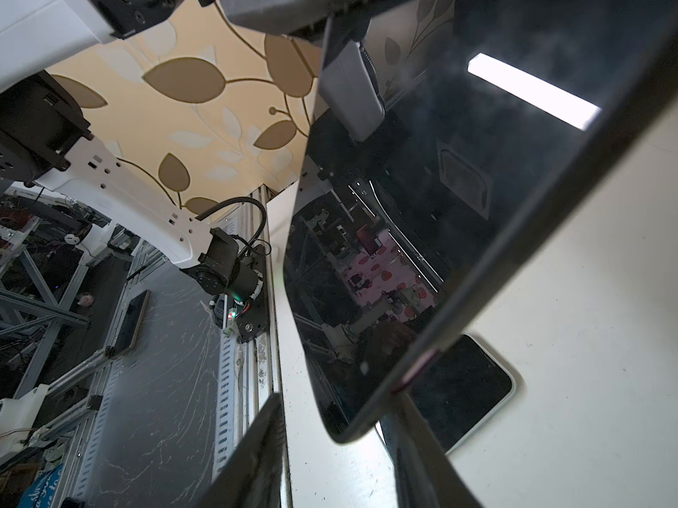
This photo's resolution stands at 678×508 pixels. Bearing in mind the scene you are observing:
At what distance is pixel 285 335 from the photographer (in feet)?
1.573

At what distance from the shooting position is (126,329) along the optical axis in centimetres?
75.5

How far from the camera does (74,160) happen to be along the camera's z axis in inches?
12.37

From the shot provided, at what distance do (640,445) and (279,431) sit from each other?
1.021 ft

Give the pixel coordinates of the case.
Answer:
(549,220)

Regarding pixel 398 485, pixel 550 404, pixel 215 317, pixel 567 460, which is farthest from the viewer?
pixel 215 317

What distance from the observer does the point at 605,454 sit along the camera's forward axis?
24.0 centimetres

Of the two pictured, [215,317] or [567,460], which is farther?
[215,317]

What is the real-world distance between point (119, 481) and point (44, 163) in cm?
52.6

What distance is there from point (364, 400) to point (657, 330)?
335mm

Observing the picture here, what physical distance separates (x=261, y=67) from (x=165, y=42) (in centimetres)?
17.7

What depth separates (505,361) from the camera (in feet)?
1.008

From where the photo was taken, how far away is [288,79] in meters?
0.616

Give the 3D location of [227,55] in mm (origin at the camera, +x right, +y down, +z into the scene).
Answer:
(-222, -373, 561)

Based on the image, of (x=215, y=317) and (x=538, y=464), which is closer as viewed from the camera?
(x=538, y=464)

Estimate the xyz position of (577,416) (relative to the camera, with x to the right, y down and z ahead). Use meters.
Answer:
(0.213, 0.136, 0.259)

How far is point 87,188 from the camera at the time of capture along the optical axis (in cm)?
32.7

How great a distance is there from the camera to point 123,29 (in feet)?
0.593
